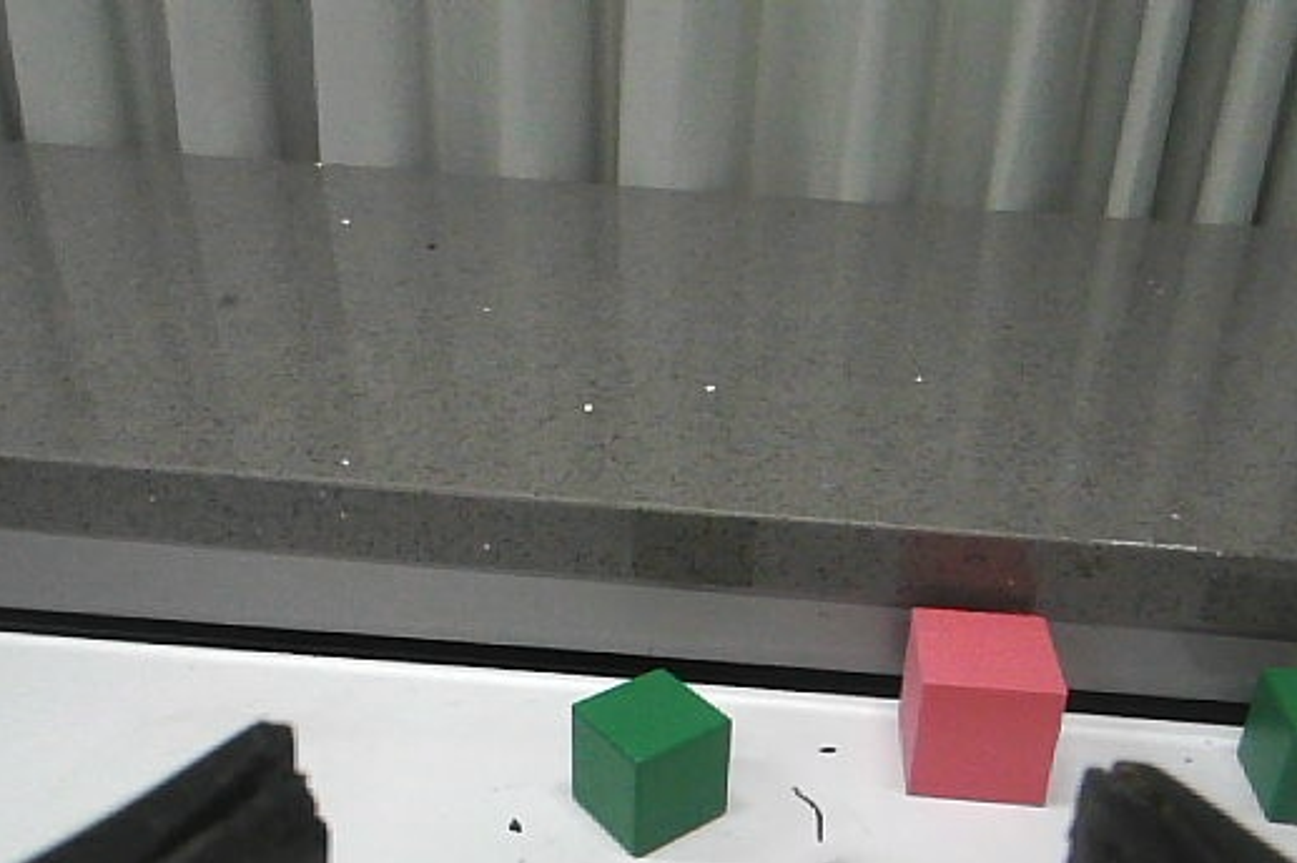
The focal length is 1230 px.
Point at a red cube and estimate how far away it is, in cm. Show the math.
Pixel: (984, 688)
Opposite edges: (976, 797), (989, 612)
Size in the image = √((989 - 976)² + (797 - 612)²) = 185 px
Physical size ≈ 8.2 cm
Depth = focal length · physical size / size in the image = 1230 · 8.2 / 185 = 54.5 cm
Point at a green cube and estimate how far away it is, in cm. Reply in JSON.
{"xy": [651, 746], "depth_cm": 48.0}
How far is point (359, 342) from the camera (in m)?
0.732
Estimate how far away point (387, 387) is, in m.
0.672
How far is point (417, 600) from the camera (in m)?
0.600
